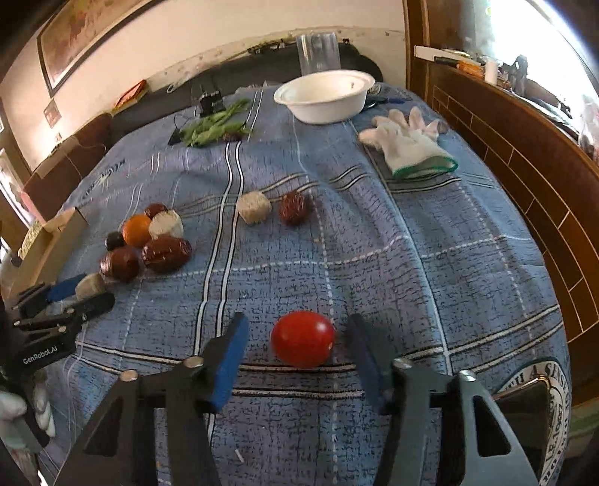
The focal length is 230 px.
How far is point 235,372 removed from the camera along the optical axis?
3.40 inches

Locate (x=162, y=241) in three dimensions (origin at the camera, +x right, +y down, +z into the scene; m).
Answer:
(-0.107, -0.013, 0.163)

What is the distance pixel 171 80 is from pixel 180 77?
0.08m

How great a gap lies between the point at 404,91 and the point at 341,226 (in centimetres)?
42.3

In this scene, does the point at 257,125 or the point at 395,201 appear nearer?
the point at 395,201

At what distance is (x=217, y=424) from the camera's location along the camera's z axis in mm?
95

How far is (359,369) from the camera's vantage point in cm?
8.8

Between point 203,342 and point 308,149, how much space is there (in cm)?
22.2

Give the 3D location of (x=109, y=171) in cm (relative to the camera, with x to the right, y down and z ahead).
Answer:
(-44.2, -20.4, 38.1)

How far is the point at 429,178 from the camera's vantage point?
0.605 feet

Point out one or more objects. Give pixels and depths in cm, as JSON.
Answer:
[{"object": "red tomato", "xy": [302, 339], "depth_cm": 10.0}]

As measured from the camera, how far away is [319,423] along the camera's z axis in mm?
89

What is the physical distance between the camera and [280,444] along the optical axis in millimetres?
85

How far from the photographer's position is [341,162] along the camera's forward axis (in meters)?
0.20

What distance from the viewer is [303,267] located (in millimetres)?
150

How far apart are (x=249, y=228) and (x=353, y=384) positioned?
0.14 m

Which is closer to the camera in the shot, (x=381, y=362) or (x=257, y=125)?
(x=381, y=362)

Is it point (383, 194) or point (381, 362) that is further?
point (383, 194)
